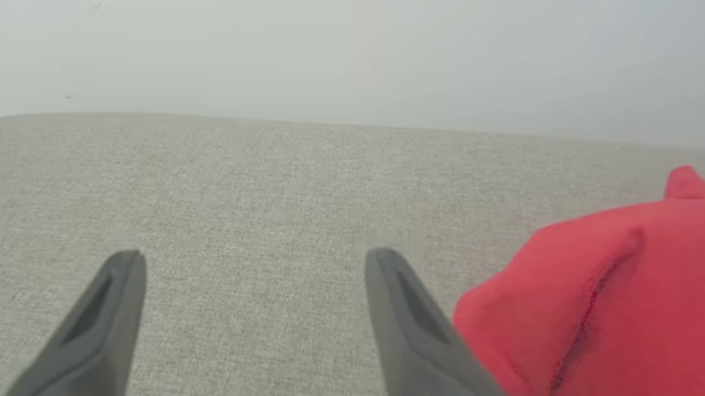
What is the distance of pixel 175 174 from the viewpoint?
36.1cm

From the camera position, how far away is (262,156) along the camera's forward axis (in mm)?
395

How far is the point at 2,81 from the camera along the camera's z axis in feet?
2.154

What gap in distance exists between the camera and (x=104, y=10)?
0.606 metres

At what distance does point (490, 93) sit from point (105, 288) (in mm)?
589

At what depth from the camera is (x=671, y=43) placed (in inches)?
23.41

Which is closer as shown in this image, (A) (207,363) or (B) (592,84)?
(A) (207,363)

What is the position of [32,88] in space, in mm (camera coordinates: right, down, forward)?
(-401, -140, 659)

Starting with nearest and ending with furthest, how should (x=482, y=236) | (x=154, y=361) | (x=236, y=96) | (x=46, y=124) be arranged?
1. (x=154, y=361)
2. (x=482, y=236)
3. (x=46, y=124)
4. (x=236, y=96)

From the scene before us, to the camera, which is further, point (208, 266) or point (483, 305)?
point (208, 266)

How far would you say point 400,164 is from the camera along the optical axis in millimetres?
388

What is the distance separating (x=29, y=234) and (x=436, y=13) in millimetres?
449

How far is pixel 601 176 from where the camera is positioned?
38.2 cm

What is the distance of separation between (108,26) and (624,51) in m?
0.550

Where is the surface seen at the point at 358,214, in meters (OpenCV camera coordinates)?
(0.002, 0.010, 0.323)

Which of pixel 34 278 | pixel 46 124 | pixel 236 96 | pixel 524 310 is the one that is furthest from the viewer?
pixel 236 96

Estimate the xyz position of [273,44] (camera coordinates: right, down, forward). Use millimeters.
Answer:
(-88, -168, 615)

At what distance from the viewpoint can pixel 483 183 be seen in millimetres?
365

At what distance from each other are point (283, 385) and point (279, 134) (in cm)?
25.5

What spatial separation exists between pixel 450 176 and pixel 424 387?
300mm

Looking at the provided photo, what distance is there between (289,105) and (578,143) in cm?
32.6

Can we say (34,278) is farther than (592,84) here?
No

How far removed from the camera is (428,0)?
58.4 cm
